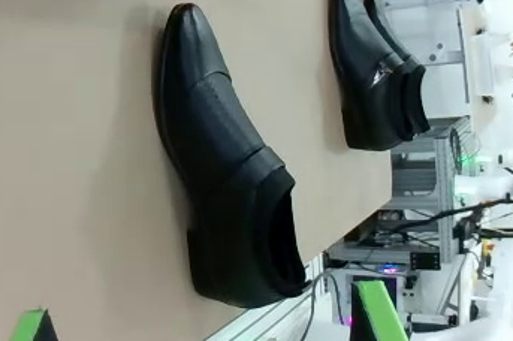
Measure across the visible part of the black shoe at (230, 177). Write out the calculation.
Physical span: about 26.3 cm
Edges: (191, 4), (260, 306)
Span in pixels = sqrt((260 - 191)^2 + (306 - 4)^2) = 310 px
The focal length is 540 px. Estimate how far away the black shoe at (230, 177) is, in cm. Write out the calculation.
Depth = focal length * physical span / span in pixels = 540 * 26.3 / 310 = 45.8 cm
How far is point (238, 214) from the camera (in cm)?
43.2
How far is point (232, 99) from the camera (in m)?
0.45
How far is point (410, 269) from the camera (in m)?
2.72
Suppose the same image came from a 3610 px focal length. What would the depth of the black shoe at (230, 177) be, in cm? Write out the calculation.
Depth = focal length * physical span / span in pixels = 3610 * 26.3 / 310 = 306.3 cm
